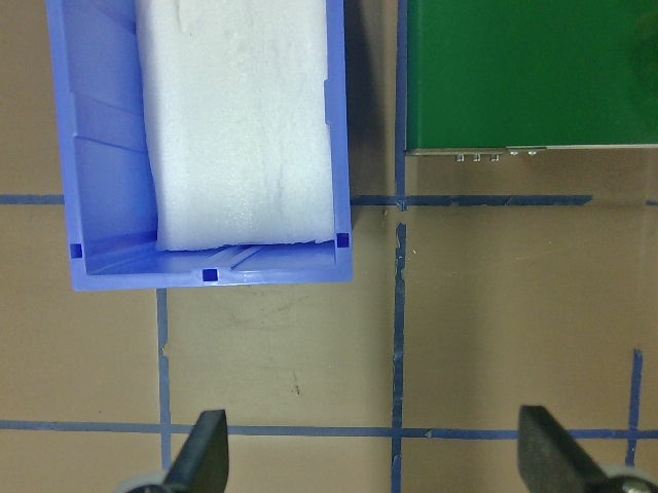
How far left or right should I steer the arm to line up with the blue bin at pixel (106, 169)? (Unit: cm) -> Left by 18.8 cm.
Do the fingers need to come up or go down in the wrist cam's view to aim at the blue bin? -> Up.
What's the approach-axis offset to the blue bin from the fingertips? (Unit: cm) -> 21.7 cm.
